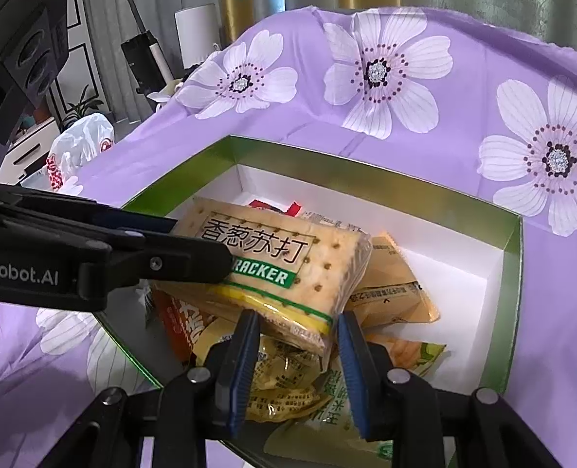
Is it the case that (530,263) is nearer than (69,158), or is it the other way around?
(530,263)

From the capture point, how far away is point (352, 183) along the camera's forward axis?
0.23 m

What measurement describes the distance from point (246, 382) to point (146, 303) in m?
0.14

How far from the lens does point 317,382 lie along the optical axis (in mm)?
139

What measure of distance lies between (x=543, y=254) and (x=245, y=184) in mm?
318

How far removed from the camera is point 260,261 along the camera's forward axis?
0.13 m

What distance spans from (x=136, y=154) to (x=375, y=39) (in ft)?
1.39

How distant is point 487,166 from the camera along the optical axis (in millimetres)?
327

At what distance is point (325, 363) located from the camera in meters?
0.12

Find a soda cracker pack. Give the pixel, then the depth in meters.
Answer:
[270, 261], 0.134 meters

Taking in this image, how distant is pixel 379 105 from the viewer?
42.1 centimetres

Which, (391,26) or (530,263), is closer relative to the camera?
(530,263)

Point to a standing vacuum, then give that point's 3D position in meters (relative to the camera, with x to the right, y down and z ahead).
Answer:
(138,47), at (-0.657, -0.812, 0.994)

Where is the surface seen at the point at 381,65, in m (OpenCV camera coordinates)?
(0.139, -0.261, 0.392)

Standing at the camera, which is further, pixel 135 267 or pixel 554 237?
pixel 554 237

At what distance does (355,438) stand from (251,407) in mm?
56

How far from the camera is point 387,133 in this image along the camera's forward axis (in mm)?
436

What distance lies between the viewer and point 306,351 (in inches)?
4.93

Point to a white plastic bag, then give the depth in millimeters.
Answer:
[81,145], 662 millimeters

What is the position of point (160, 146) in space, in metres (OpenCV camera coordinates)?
(-0.207, -0.143, 0.439)
